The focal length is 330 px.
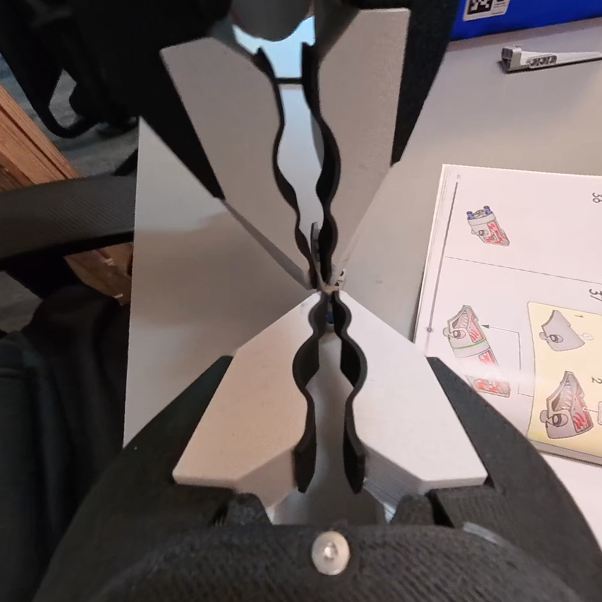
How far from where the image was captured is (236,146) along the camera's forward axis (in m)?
0.105

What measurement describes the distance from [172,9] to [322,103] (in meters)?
0.040

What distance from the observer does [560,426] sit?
124 mm

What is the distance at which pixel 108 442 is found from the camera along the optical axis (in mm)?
226

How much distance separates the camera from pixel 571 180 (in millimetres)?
213

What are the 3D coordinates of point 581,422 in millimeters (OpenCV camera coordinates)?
(117, 51, 122)

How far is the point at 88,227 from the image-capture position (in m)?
0.324

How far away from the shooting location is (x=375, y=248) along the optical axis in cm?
21.3

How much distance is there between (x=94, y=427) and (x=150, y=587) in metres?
0.224

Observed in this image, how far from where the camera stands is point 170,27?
85 millimetres

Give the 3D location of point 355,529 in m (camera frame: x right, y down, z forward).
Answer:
(0.009, 0.037, 0.049)

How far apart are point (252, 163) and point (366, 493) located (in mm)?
139

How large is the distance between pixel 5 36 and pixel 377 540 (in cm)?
109.2

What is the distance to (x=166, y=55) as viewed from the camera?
0.088 m

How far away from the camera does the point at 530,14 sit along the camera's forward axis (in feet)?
1.040

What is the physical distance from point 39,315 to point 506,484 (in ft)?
1.145

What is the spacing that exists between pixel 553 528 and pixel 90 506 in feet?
0.267

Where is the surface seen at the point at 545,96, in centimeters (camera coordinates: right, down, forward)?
(20.5, -16.8, 26.7)
